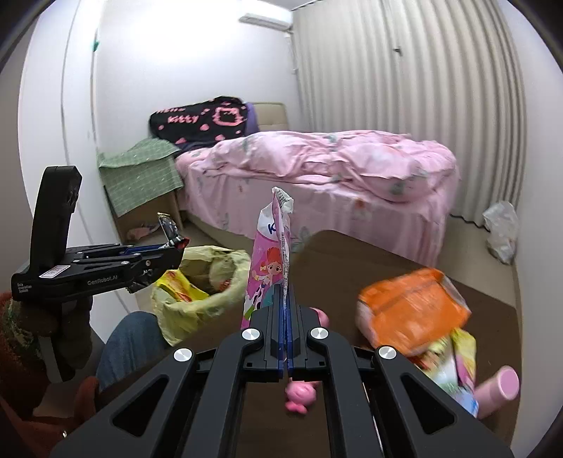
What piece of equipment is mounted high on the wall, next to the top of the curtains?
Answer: A white air conditioner
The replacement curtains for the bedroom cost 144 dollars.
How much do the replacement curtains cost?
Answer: 144 dollars
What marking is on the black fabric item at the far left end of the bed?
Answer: It has pink skull-like shapes printed on it.
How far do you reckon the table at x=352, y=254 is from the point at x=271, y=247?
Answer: 34.2 centimetres
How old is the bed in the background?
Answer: Can't tell from the photo
